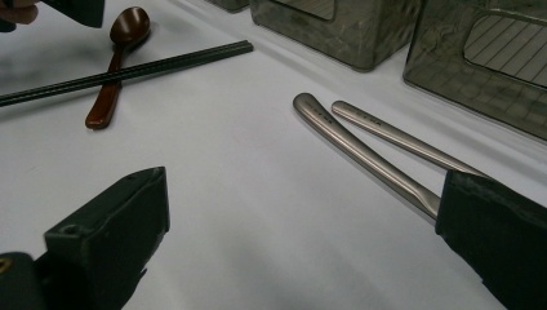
**Question:** I want to know how far pixel 124,207 is from the camera.
A) 2.9 cm
B) 6.2 cm
**Answer:** B

**Question:** Please estimate how far pixel 27,203 lies from the wooden spoon at 103,105.
A) 8.6 cm
B) 4.2 cm
**Answer:** A

**Question:** In this image, which is closer: the fork at 400,137 or the wooden spoon at 103,105?
A) the fork
B) the wooden spoon
**Answer:** A

**Question:** I need to know which of pixel 276,216 and pixel 239,147 is farther from the camera.
A) pixel 276,216
B) pixel 239,147
**Answer:** B

**Question:** From the viewpoint of this shot, is the knife at 361,151 under 10 cm away?
A) Yes
B) No
**Answer:** B

**Question:** hey which is further back, pixel 292,275 or pixel 475,194
A) pixel 475,194
B) pixel 292,275
**Answer:** B

